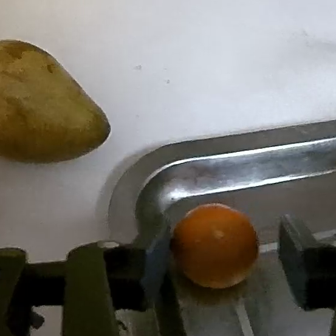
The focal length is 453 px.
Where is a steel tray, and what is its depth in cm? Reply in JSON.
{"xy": [299, 148], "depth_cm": 21.6}
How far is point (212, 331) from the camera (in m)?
0.157
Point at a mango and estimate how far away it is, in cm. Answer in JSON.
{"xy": [26, 102], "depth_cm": 17.2}
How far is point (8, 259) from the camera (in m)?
0.089
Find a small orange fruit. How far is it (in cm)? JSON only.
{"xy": [215, 244], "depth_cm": 16.0}
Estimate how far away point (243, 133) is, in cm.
21.5
